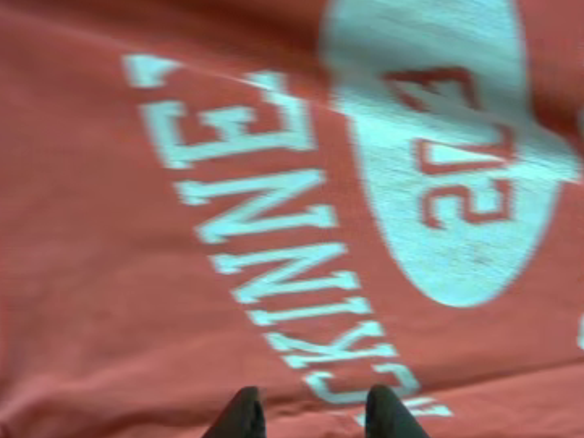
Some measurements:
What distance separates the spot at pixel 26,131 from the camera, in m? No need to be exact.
0.15 m
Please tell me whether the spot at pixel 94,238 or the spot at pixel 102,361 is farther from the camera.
the spot at pixel 102,361
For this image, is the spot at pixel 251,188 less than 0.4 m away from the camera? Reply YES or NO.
YES
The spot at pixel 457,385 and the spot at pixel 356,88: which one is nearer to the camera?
the spot at pixel 356,88
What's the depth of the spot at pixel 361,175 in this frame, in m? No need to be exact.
0.16 m
